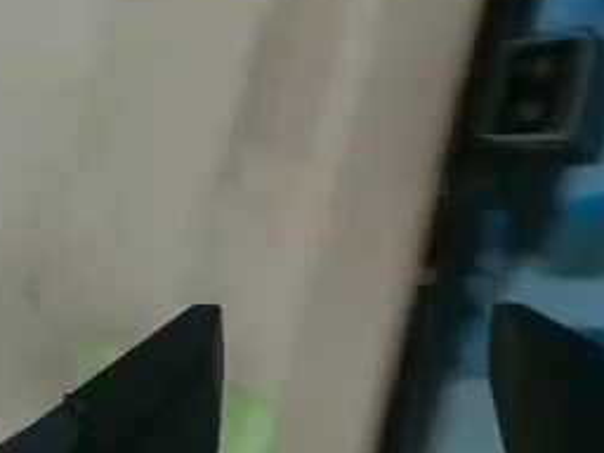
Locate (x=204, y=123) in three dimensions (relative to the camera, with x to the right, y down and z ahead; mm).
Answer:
(-37, -39, 285)

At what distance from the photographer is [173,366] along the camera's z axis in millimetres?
82

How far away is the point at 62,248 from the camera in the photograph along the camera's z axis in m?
0.257

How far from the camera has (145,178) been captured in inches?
10.75

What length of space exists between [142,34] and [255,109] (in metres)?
0.052

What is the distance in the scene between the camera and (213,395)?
96 mm

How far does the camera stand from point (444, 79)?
0.344 meters

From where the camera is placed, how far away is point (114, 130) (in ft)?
0.876

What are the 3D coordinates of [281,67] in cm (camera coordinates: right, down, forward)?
(-0.8, -6.3, 30.2)

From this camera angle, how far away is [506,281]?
335 mm

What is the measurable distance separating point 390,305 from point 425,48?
11.5cm

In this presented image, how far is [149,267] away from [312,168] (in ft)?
0.259

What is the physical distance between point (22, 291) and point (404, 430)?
0.169m

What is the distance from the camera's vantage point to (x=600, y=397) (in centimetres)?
7.9

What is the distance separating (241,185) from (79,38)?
0.080m

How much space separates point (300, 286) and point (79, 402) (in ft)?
0.764

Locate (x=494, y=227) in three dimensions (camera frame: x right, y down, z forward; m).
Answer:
(0.083, 0.000, 0.337)

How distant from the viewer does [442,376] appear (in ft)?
1.089
